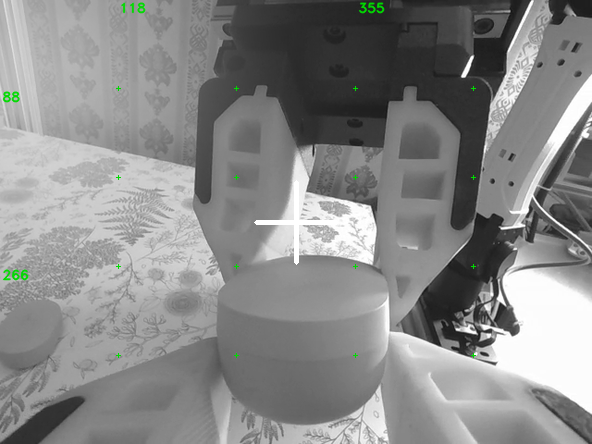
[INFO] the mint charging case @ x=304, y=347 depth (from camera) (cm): 6.6
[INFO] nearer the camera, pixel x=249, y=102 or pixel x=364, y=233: pixel x=249, y=102
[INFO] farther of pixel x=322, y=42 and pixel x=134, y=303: pixel x=134, y=303
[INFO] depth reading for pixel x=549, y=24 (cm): 33.2
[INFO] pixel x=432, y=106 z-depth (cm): 9.6
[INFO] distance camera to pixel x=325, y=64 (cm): 11.8
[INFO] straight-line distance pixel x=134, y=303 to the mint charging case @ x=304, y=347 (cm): 36.1
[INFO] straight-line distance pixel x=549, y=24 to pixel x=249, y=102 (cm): 36.6
